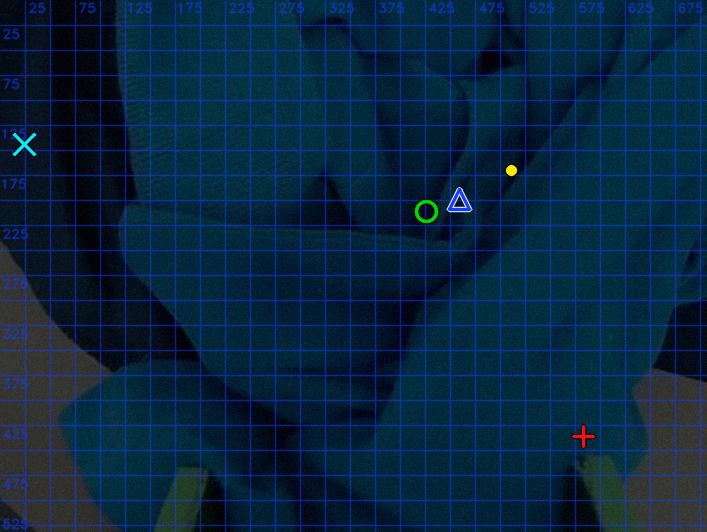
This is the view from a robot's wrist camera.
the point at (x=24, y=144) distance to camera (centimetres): 18.8
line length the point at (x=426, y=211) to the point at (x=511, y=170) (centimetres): 2.0
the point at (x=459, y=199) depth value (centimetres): 14.3
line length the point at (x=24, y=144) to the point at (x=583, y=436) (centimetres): 16.5
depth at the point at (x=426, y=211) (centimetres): 14.5
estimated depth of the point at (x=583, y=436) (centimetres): 13.5
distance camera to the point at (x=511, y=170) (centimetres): 14.6
